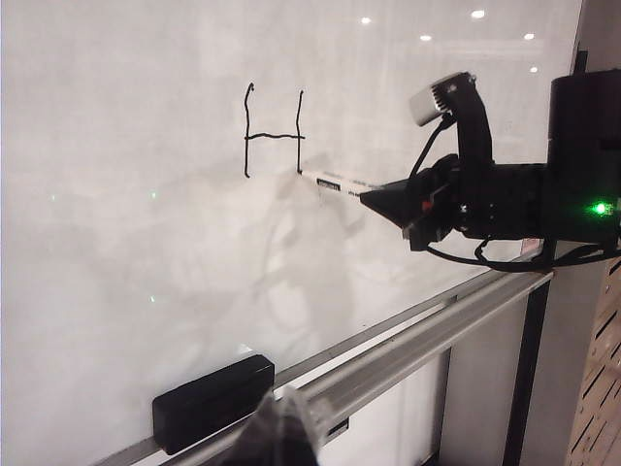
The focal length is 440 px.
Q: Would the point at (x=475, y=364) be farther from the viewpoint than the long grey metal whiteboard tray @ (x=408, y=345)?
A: Yes
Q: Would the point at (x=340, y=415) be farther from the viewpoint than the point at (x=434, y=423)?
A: No
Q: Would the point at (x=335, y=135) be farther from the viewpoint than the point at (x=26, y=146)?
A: Yes
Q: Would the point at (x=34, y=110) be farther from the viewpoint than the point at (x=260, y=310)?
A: No
